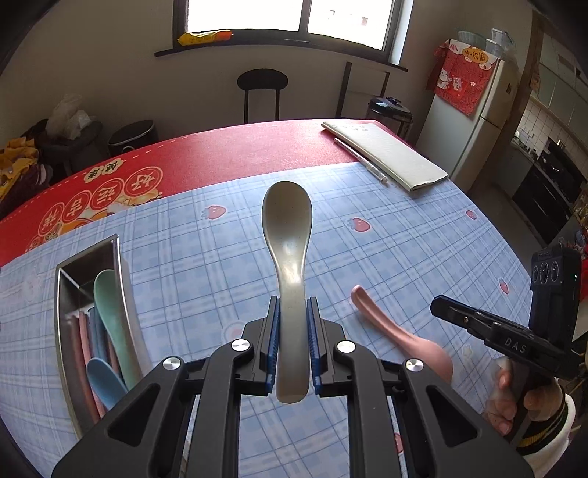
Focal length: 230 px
Q1. Which one is farther, camera-wise: the grey spoon at pixel <288, 235> or the tablecloth at pixel <386, 257>? Tell me briefly.
A1. Looks like the tablecloth.

Q2. What's the camera's distance to the pink spoon at pixel <400, 336>? Answer in cm. Answer in a sentence.
A2. The depth is 18.3 centimetres.

Q3. i need the depth for pixel <333, 334>
Answer in cm. Tell me briefly.
A3. Approximately 9.0 centimetres.

Q4. Out of pixel <367, 168> and pixel <186, 316>, which one is the farther away? Answer in a sentence.
A4. Pixel <367, 168> lies farther out.

Q5. In this picture, how far from the camera is the green spoon at pixel <106, 294>? Answer in cm. Tell me briefly.
A5. Estimated at 15.9 centimetres.

Q6. Let me know the depth of pixel <338, 299>. Answer in cm. Tell me briefly.
A6. About 21.2 centimetres from the camera.

Q7. At what distance from the camera does pixel <328, 242> appear? Answer in cm. Tell me briefly.
A7. Close to 25.5 centimetres.

Q8. Judging from the image, how far is pixel <338, 299> from the grey spoon at pixel <288, 235>? Answer in cm. Tell me briefly.
A8. About 9.9 centimetres.

